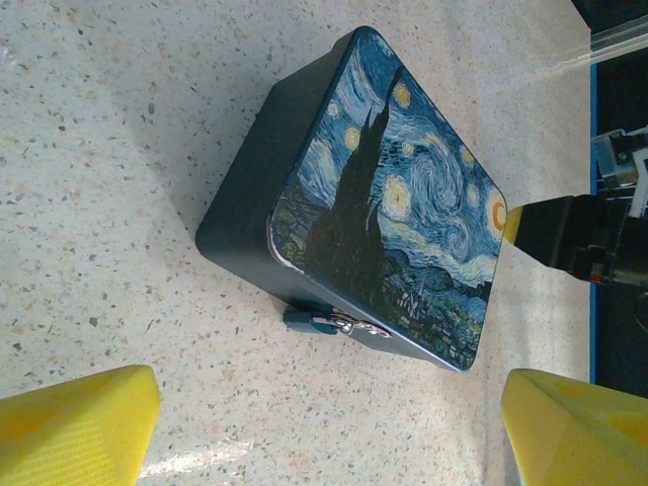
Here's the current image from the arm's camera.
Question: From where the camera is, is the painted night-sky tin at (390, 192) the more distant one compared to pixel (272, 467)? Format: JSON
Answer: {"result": false}

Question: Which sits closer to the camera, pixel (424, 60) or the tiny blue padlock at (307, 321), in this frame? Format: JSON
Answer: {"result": "tiny blue padlock at (307, 321)"}

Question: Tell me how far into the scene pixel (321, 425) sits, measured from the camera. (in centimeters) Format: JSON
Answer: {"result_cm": 26.1}

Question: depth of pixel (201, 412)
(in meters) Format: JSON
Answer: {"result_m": 0.208}

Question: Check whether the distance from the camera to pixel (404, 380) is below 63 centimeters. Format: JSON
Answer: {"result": true}

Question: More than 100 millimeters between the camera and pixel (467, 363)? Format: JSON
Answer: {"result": true}

